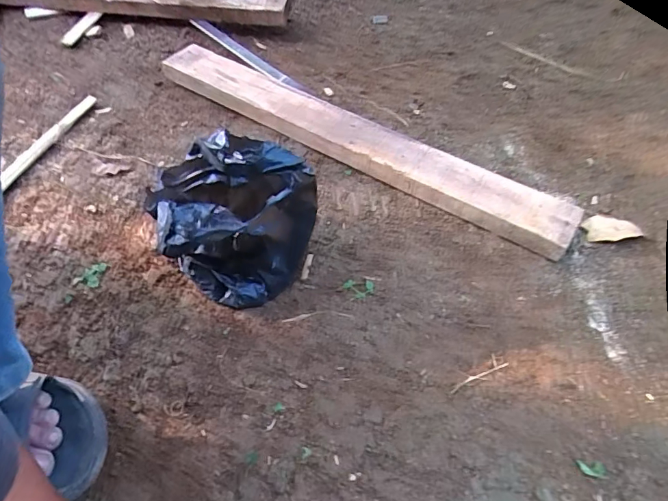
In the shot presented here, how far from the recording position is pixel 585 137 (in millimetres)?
794

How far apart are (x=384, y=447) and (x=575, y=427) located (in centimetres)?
21.0

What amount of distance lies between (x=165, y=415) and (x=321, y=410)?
16.2cm

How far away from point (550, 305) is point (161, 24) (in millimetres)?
949

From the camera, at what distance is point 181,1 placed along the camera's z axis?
0.948 m

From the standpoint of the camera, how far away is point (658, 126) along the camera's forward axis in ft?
2.728

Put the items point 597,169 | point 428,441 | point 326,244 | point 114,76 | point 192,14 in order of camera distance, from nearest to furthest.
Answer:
point 428,441, point 326,244, point 597,169, point 114,76, point 192,14

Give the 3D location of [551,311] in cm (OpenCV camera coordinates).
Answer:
(27.5, 7.8, 55.8)

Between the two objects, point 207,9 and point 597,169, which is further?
point 207,9

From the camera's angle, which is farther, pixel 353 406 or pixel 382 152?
pixel 382 152

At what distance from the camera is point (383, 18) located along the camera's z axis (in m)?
1.009

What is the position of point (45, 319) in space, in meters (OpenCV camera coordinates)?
(-0.335, 0.081, 0.509)

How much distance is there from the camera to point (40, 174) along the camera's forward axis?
66.2cm

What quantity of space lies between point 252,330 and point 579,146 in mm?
651

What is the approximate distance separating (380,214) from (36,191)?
0.501 m

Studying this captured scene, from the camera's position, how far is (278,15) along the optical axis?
908mm

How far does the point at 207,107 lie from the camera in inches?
31.27

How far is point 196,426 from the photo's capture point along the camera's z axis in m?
0.453

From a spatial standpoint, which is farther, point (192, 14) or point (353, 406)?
point (192, 14)

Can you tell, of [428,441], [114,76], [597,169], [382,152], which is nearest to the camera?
[428,441]

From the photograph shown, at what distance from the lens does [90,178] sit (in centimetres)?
66.0

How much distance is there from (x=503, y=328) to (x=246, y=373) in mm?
312

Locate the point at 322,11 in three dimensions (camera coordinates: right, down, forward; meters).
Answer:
(-0.027, -0.563, 1.043)
